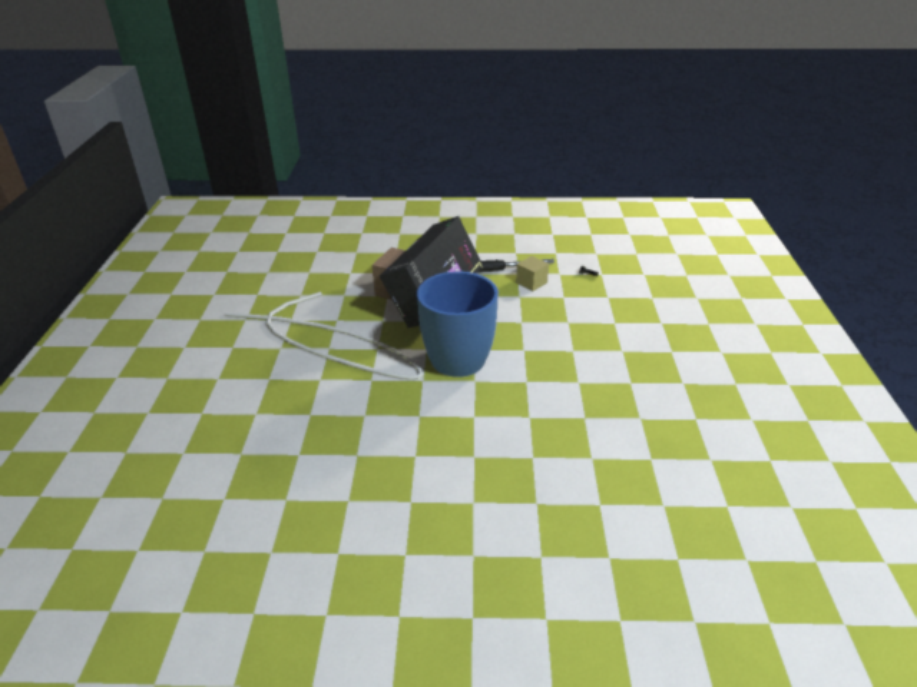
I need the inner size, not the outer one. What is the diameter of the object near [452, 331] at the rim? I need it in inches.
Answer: 3.3 inches.
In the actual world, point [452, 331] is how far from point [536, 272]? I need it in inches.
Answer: 9.2 inches.
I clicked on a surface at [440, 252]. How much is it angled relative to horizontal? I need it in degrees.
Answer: 62°.
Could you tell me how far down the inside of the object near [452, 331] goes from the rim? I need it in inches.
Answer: 3.5 inches.
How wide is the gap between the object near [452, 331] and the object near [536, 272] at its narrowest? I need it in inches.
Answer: 5.5 inches.
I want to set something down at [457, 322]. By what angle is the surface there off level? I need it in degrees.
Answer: 89°.
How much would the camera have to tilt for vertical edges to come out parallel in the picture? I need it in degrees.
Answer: 37°.
